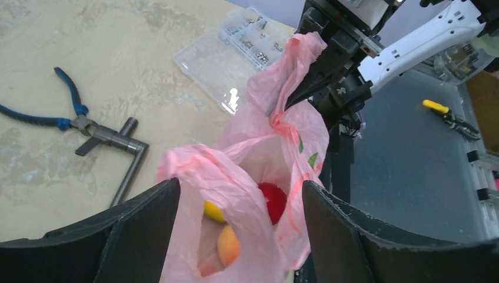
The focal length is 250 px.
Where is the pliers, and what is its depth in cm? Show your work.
Position in the image: (454, 121)
Edge pixels: (425, 99), (478, 140)
Apparent span = √((478 − 425)² + (140 − 99)²) = 67 px
Physical span ≈ 20.2 cm
Distance = focal length × physical span / apparent span = 250 × 20.2 / 67 = 75.4 cm
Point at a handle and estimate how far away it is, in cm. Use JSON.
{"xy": [80, 108], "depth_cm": 43.3}
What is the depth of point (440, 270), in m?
0.046
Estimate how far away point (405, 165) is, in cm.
63.3
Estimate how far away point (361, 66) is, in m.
0.492
